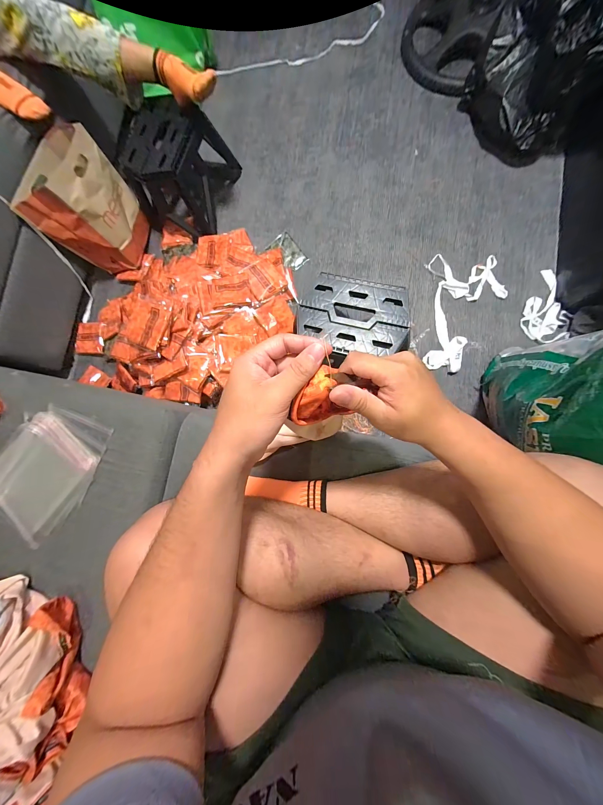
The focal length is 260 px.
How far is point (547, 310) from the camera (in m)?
0.768
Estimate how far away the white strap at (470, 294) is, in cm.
80.7
